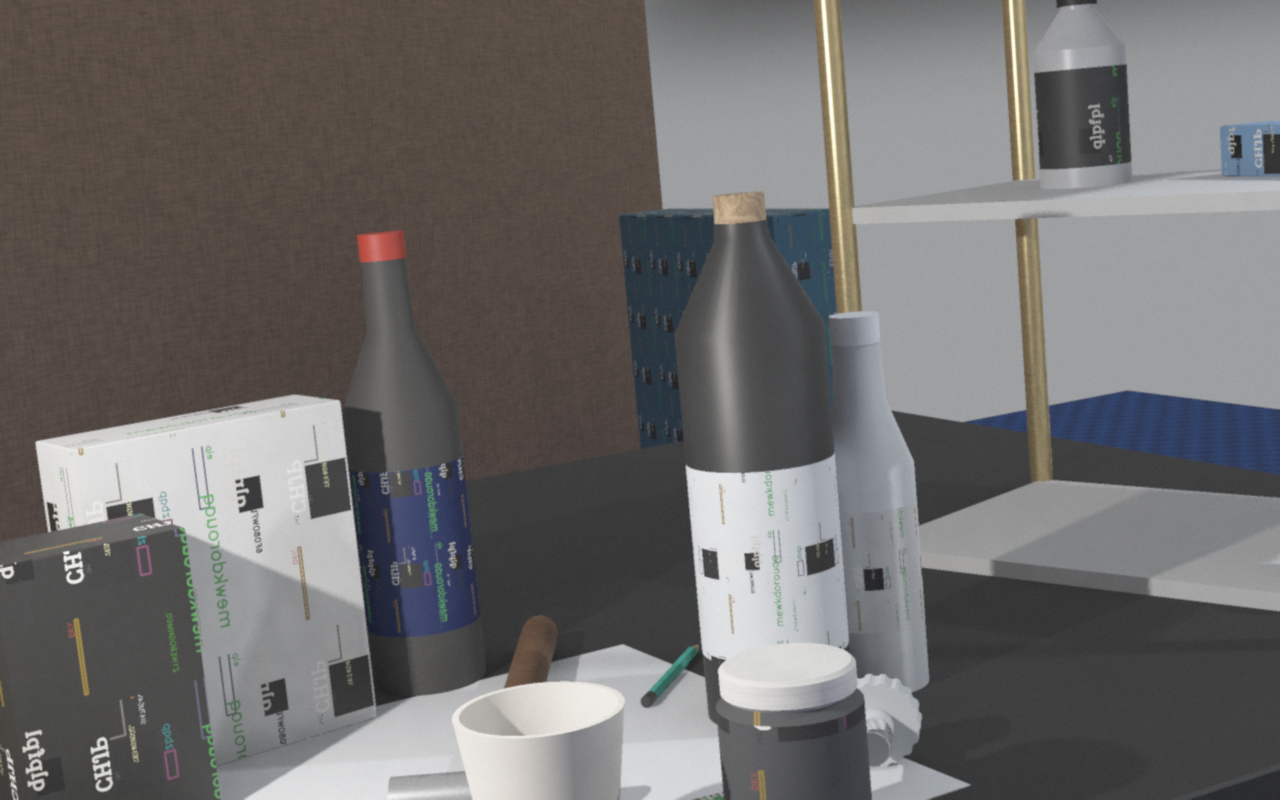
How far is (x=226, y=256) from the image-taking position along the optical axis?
4.52 m

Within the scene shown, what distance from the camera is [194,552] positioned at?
1089mm

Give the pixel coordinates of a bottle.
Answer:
(1082, 101)

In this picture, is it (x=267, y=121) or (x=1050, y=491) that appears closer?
(x=1050, y=491)

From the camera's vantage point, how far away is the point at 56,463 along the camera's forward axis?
1.06m

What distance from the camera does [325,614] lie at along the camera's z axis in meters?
1.15

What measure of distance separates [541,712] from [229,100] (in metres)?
3.84

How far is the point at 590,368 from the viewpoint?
5858 mm

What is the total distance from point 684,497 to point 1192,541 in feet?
1.75

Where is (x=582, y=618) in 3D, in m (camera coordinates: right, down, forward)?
(-0.042, 0.161, 1.366)

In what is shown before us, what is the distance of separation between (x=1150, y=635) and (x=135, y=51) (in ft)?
11.64

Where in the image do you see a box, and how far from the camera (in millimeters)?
[244, 554], 1109 millimeters

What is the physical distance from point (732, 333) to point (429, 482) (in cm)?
25.8

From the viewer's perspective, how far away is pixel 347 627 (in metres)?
1.16

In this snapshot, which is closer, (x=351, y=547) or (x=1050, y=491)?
(x=351, y=547)

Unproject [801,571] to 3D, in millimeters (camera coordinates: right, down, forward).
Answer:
(93, 99, 1064)

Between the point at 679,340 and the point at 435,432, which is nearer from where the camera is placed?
the point at 679,340

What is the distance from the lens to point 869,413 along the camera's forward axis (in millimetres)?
1111

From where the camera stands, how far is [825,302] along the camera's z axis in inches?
155.17
